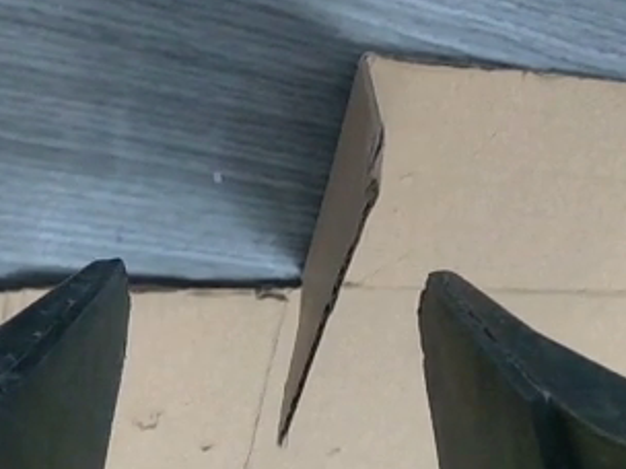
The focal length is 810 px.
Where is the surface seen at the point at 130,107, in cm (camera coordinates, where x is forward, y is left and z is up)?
(16.1, 3.7, 2.6)

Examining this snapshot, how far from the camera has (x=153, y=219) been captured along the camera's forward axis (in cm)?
17.5

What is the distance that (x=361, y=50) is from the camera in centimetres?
17.0

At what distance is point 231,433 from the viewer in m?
0.214

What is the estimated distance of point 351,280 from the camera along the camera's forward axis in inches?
7.90

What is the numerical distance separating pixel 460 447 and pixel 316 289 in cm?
7.9

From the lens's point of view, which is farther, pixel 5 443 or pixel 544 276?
pixel 544 276

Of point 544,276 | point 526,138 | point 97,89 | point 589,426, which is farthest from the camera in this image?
point 544,276

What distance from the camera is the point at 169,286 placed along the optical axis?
186 millimetres

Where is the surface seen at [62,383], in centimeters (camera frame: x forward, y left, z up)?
(10.6, 3.3, -2.0)

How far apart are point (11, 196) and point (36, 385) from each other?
0.079 metres

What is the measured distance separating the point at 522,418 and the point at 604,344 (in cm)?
16.6

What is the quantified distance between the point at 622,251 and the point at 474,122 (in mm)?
67

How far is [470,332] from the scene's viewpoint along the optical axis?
110 millimetres

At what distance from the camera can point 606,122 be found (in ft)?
0.656

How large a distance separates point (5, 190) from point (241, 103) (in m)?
0.052

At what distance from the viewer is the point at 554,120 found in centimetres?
19.5

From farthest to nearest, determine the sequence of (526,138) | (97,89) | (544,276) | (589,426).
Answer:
(544,276)
(526,138)
(97,89)
(589,426)

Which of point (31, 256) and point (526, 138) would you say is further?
point (526, 138)

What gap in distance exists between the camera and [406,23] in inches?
6.70

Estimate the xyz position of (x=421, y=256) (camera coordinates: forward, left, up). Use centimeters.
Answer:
(20.4, -2.7, -0.5)

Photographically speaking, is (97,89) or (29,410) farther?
(97,89)

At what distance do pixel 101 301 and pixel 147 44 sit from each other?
0.182 ft
